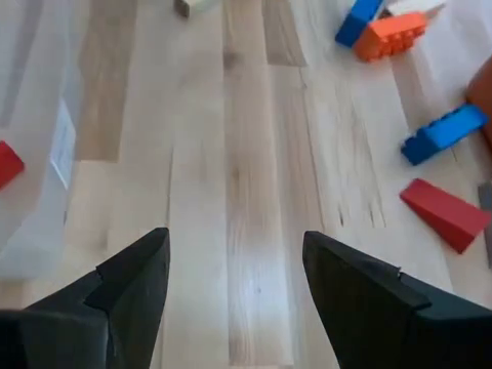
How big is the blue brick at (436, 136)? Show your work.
Real size ≈ 7.2 cm
Opposite edges: (404, 154), (481, 112)
Size in the image = √((481 − 404)² + (154 − 112)²) = 88 px
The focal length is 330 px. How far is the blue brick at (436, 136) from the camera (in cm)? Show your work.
Distance from the camera = focal length × real size ÷ size in the image = 330 × 7.2 ÷ 88 = 27.0 cm
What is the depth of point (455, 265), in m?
0.26
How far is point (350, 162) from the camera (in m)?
0.29
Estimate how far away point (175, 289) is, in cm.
23.3
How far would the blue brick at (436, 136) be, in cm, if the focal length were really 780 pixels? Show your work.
Distance from the camera = focal length × real size ÷ size in the image = 780 × 7.2 ÷ 88 = 63.8 cm
